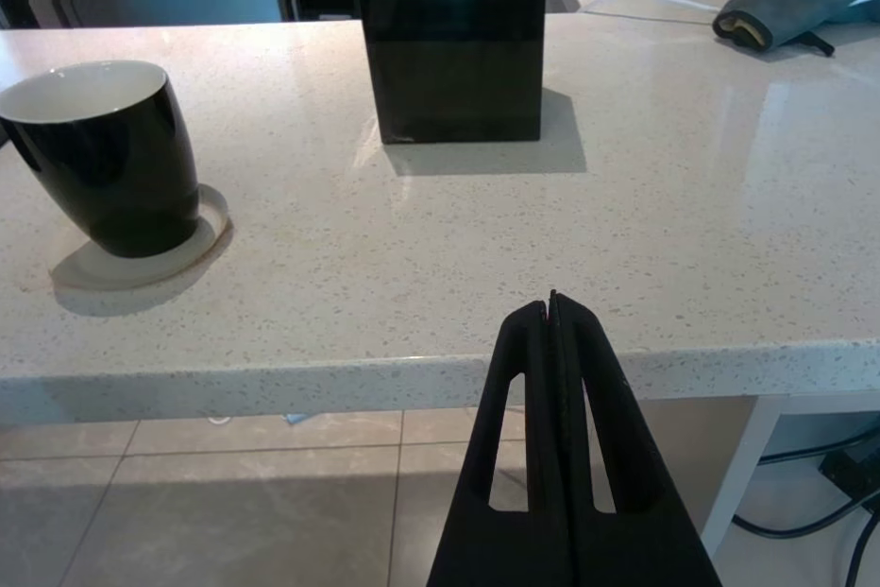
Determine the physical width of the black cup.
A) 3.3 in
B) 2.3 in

A

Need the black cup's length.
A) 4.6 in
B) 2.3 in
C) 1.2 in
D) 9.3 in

A

